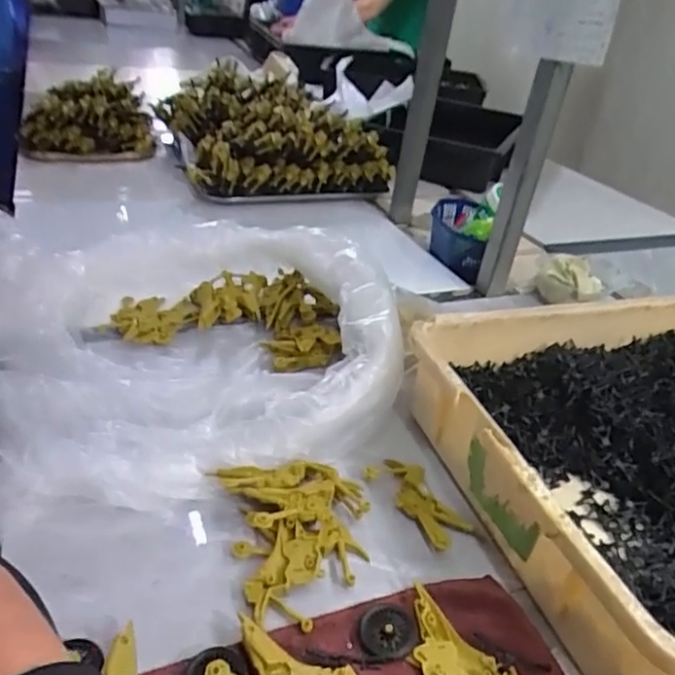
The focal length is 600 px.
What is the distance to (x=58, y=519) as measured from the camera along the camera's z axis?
0.449 metres

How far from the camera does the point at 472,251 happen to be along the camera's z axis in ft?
2.860

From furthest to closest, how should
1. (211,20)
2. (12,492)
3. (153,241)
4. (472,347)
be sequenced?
(211,20), (153,241), (472,347), (12,492)

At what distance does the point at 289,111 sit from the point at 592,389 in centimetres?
74.4

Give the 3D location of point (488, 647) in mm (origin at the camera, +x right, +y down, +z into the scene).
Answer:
(100, 205, 399)

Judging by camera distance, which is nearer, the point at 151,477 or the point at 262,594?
the point at 262,594

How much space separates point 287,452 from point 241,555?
9.7 centimetres

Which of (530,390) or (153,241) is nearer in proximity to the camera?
(530,390)

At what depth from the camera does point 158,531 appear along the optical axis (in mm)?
461

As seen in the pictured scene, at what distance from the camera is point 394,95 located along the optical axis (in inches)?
63.09

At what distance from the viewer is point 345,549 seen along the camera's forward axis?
46.3 centimetres

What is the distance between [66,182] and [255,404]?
77.0 cm

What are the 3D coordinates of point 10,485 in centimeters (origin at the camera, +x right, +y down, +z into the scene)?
(-24.6, 11.1, 45.4)

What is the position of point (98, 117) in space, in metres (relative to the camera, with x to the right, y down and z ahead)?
(-0.446, -0.412, 1.128)

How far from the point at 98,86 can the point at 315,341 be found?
2.610ft

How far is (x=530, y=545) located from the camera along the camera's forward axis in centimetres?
44.7

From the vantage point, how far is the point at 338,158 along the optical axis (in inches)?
42.28

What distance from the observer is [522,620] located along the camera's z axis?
425mm

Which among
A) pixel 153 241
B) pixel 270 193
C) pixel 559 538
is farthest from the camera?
pixel 270 193

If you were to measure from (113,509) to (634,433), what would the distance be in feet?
1.494

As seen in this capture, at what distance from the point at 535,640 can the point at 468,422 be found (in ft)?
0.544

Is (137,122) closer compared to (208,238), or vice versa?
(208,238)

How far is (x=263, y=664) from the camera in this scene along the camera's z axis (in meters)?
0.367
